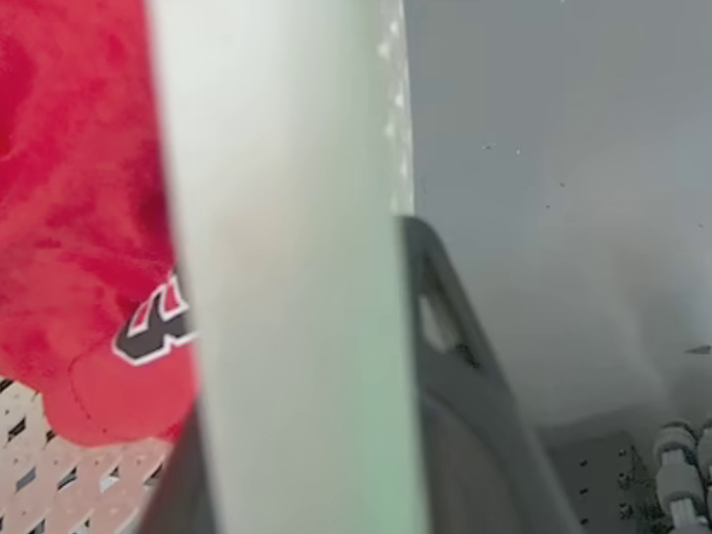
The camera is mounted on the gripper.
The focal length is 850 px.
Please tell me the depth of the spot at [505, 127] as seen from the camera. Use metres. About 0.474 metres.
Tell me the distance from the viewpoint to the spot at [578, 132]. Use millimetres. It's roughly 466 millimetres from the lens.
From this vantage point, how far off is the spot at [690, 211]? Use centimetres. About 46.9 centimetres from the camera.
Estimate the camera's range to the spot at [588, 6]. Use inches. I'd estimate 17.4 inches.
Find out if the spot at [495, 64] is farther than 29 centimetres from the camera yes
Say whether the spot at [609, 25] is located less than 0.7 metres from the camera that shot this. yes
